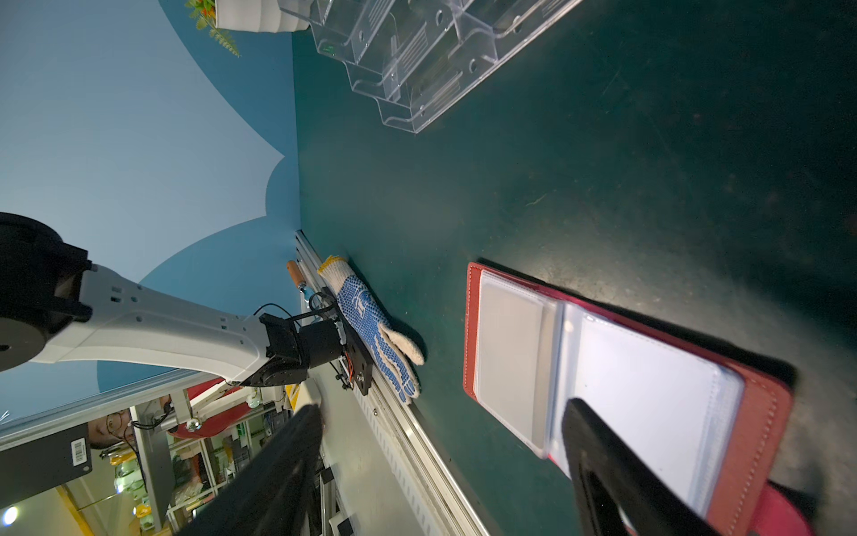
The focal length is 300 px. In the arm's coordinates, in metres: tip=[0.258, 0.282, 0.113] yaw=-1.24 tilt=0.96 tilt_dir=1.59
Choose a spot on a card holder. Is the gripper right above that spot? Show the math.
Card holder: pixel (626, 371)
Going straight down, the gripper lands at: (594, 341)
Offset right in the picture ≈ 0.015 m
Offset up in the picture ≈ -0.008 m
Picture right, in the arm's axes = (cos(yaw), sin(yaw)) = (cos(-1.24), sin(-1.24)) = (0.325, -0.946)
Picture up, in the arm's axes = (-sin(yaw), cos(yaw)) = (0.946, 0.325)
Move = offset right × picture right + offset up × picture up = 0.015 × (0.325, -0.946) + (-0.008) × (0.946, 0.325) = (-0.003, -0.017) m
Goal = tip + move = (0.258, 0.282) + (-0.003, -0.017) = (0.255, 0.265) m
Distance to move = √((-0.003)² + (-0.017)²) = 0.017 m
Lined up (within 0.02 m)? 0.017 < 0.02, so yes
